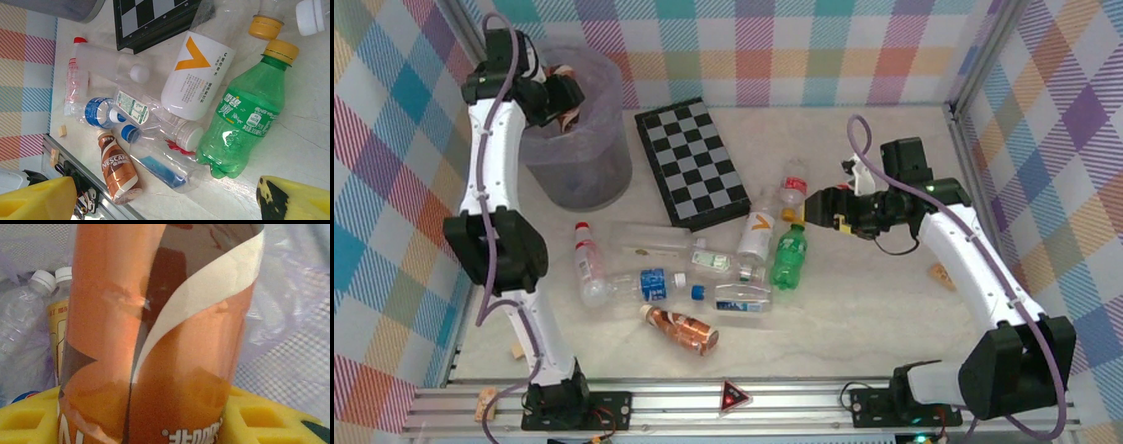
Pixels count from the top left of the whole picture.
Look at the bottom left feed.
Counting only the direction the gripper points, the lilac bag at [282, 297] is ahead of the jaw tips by 3.9cm.
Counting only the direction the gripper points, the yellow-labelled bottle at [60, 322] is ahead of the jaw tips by 16.2cm.
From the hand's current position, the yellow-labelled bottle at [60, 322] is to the left.
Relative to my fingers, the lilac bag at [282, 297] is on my right.
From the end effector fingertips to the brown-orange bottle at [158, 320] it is 5.0cm.
